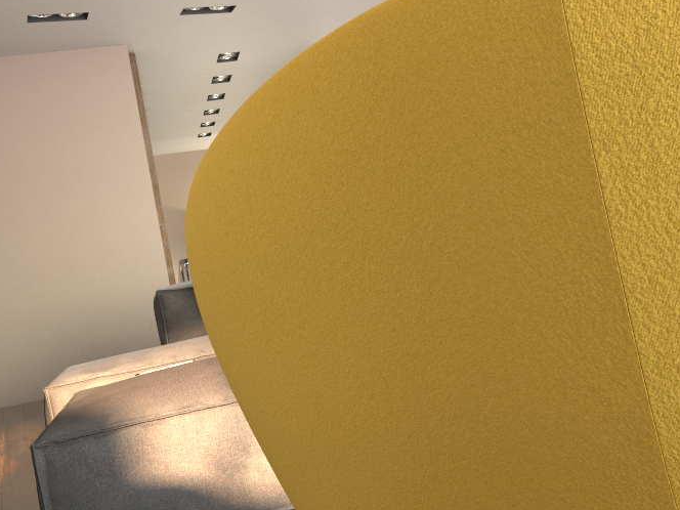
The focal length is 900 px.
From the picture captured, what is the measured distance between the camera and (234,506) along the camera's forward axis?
8.67 ft

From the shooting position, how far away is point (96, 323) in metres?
6.99

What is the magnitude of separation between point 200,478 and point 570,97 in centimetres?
211

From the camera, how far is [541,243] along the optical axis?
2.54 feet

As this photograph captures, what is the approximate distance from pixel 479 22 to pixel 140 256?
6.50m

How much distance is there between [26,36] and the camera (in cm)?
643

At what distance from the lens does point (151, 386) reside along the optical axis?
2.92 m

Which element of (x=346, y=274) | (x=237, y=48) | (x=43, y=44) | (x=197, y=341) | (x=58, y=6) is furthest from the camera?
(x=237, y=48)

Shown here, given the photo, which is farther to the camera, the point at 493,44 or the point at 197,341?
the point at 197,341

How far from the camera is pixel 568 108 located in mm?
726

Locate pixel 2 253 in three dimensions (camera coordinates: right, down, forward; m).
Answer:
(-2.40, -0.02, 6.89)

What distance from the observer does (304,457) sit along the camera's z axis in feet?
3.67

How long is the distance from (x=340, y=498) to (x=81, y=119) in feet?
20.8

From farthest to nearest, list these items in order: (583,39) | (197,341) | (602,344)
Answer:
(197,341) > (602,344) > (583,39)

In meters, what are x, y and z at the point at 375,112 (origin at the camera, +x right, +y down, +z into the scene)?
(0.03, -0.13, 0.84)

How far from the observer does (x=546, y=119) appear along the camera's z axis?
74cm

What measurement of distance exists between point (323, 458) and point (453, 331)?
12.0 inches

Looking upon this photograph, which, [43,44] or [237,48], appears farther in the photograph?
[237,48]

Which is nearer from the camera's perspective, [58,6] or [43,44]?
[58,6]

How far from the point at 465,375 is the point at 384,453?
170 mm

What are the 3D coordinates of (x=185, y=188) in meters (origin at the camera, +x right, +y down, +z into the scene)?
(-2.34, -1.02, 14.30)

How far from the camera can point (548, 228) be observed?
2.52 feet

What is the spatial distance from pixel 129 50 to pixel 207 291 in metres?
6.47
